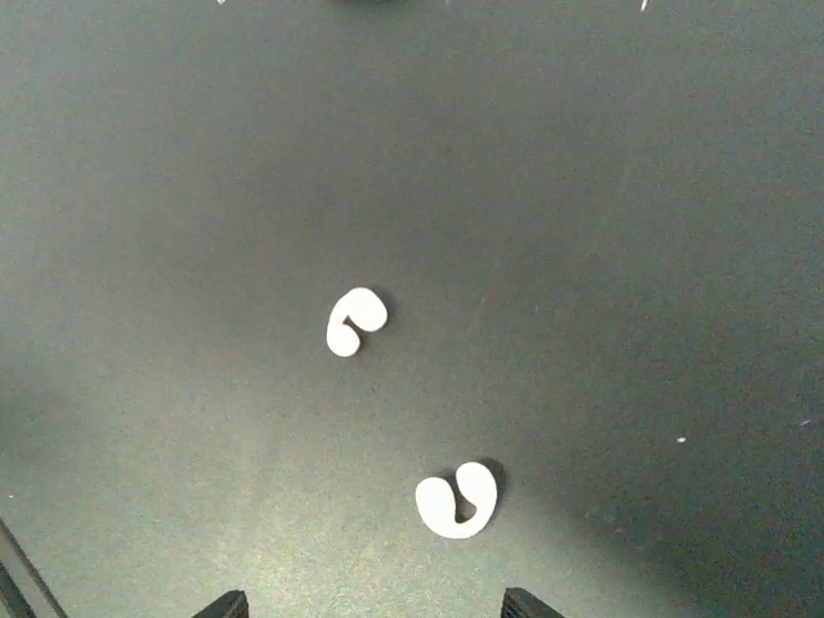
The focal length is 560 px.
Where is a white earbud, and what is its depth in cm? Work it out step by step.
Location: (437, 505)
Endpoints: (422, 517), (495, 489)
Size in pixels = sqrt((495 - 422)^2 + (517 - 489)^2) = 78 px
Actual size ≈ 2.7 cm
Distance = focal length * actual size / size in pixels = 560 * 2.7 / 78 = 19.4 cm
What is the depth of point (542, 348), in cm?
20.6
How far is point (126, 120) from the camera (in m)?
0.344
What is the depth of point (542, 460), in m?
0.193
